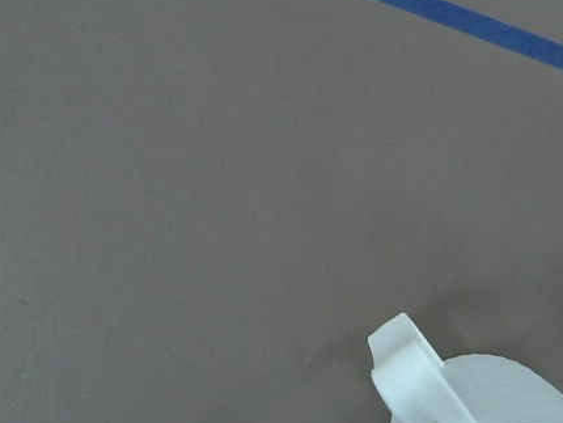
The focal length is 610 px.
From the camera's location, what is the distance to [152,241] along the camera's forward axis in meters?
0.268

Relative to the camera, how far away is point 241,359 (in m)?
0.263

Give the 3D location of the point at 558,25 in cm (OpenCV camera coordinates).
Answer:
(11.7, -7.9, 24.9)

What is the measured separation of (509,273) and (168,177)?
152 millimetres

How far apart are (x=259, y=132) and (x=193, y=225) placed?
4.9cm

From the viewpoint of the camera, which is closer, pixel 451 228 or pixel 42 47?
pixel 451 228

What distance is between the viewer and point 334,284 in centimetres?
25.9

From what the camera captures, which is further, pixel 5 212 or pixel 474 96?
pixel 5 212

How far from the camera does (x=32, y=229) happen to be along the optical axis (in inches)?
10.81

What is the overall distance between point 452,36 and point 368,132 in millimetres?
54

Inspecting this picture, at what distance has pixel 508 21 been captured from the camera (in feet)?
0.825

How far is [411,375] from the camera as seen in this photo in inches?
6.97

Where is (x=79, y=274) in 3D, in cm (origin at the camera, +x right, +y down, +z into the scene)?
(-8.7, 2.7, 27.2)

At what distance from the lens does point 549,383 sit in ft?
0.809

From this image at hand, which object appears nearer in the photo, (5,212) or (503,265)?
(503,265)

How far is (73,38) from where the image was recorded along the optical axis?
27.3cm

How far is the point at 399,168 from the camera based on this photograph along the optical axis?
256 mm

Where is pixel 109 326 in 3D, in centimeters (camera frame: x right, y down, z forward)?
(-7.4, 5.0, 27.0)

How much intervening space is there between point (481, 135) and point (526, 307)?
0.075 m

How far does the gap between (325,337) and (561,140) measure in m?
0.130

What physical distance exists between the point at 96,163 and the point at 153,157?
25 mm
